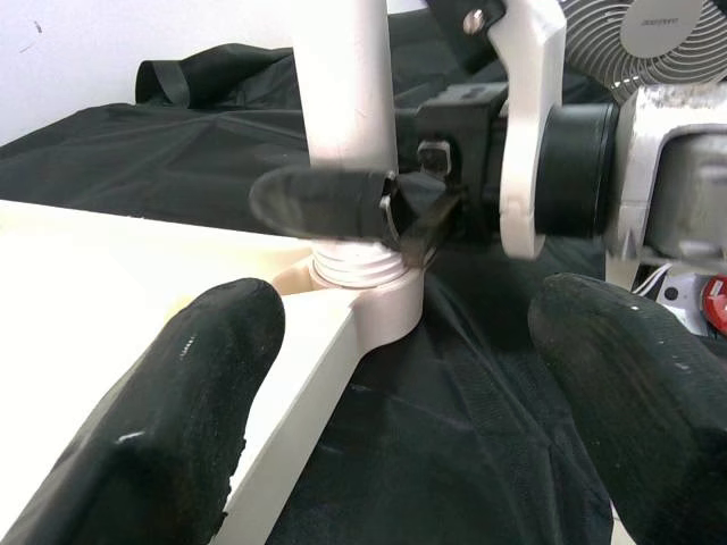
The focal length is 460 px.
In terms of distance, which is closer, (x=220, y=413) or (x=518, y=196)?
(x=220, y=413)

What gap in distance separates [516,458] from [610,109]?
129 mm

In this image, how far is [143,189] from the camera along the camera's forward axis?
0.36 meters

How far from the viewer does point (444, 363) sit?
0.22 meters

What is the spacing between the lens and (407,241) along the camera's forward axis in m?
0.17

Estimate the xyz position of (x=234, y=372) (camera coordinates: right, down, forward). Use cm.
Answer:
(-2.1, 1.5, 7.5)

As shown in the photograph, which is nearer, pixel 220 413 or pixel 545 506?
pixel 220 413

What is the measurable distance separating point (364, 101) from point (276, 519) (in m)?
0.15

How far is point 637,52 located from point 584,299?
1.304 feet

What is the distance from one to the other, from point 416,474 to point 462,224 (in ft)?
0.33

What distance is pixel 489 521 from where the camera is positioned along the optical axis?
0.17 meters

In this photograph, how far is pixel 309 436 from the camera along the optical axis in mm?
173

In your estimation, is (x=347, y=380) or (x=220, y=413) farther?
(x=347, y=380)

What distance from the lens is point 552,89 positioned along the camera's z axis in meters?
0.15

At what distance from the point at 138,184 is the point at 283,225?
0.24m

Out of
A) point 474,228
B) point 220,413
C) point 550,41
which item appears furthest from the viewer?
point 474,228

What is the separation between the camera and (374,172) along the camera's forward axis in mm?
165

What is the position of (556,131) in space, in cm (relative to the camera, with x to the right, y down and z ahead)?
(6.2, -4.8, 14.8)

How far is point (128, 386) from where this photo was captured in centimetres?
6.2

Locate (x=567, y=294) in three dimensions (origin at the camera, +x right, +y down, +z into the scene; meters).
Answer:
(0.039, 0.003, 0.087)

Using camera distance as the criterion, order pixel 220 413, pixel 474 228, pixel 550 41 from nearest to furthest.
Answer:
pixel 220 413, pixel 550 41, pixel 474 228

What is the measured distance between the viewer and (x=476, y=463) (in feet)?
0.59

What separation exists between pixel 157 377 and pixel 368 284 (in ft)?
0.45
